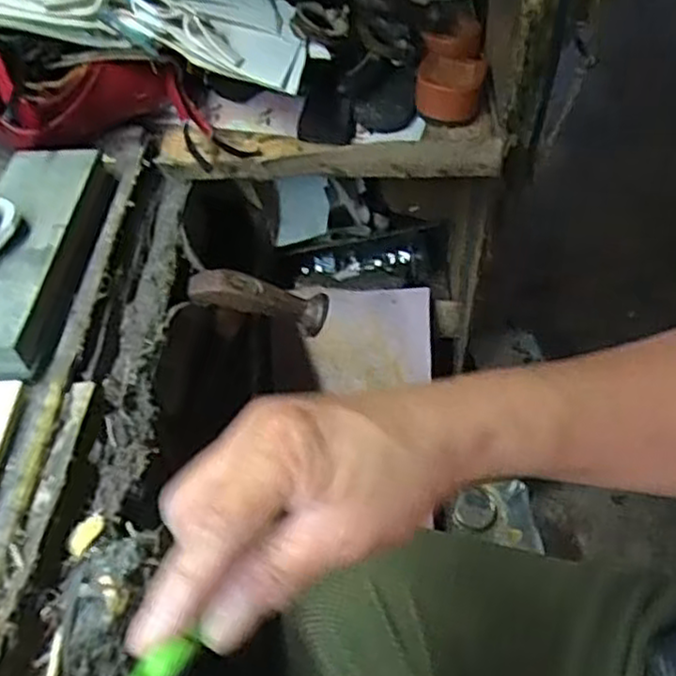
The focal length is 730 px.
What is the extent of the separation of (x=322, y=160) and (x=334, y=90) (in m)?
0.061

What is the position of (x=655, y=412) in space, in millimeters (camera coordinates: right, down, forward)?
(147, 34, 330)

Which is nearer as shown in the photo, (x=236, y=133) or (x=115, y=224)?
(x=115, y=224)

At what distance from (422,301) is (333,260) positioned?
0.371 feet

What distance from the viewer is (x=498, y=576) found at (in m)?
0.516

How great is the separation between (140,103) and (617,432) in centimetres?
43.3

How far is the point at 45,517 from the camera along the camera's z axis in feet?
1.266

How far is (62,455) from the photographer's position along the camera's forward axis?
0.408 metres

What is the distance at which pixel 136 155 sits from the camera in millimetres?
565

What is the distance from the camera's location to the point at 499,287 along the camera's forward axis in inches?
56.83

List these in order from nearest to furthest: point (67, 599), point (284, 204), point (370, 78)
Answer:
point (67, 599) → point (370, 78) → point (284, 204)

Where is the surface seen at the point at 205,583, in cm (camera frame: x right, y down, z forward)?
(-4.8, 8.8, 27.2)

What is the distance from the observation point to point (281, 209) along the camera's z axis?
77.8cm

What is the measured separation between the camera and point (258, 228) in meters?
0.734

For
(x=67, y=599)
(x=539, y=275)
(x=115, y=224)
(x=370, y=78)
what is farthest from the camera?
(x=539, y=275)

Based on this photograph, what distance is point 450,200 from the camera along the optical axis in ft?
2.761

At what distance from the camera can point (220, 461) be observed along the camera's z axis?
0.305 m

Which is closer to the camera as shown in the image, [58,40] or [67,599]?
[67,599]

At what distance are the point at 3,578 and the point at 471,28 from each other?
0.573 meters

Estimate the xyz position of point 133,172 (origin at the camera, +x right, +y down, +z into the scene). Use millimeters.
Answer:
(-154, -126, 556)

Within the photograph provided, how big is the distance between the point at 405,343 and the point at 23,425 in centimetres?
45.8

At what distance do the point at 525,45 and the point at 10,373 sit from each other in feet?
1.364

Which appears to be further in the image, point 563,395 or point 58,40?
point 58,40
